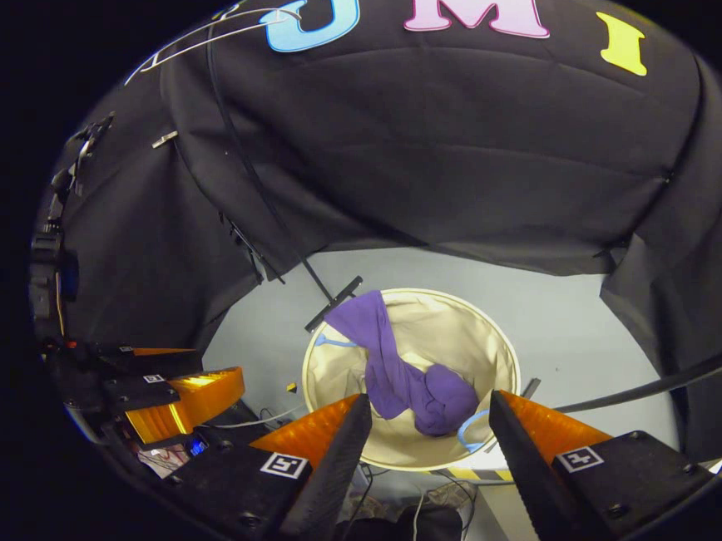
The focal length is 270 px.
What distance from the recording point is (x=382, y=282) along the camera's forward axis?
1114 millimetres

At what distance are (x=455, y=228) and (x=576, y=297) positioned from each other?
57.0 centimetres

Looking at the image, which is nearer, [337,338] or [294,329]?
[337,338]

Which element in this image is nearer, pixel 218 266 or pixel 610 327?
pixel 610 327

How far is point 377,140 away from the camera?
695mm

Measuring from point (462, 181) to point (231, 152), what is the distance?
840 millimetres

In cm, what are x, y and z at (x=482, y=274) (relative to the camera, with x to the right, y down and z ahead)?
(47.7, 1.6, 97.0)

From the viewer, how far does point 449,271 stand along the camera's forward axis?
103.1 centimetres

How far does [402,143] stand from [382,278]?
0.636 meters

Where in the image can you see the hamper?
(465, 334)

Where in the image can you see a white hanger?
[210, 34]

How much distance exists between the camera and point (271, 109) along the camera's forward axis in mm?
662

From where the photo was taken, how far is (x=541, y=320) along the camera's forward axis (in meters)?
0.780

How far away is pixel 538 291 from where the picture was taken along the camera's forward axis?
84.1 centimetres

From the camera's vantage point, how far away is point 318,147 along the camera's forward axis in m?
0.765

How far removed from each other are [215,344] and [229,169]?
1.022 metres

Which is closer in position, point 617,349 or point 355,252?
point 617,349

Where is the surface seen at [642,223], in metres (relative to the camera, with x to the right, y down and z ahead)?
(0.970, -0.220, 0.531)

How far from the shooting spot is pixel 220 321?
1394mm
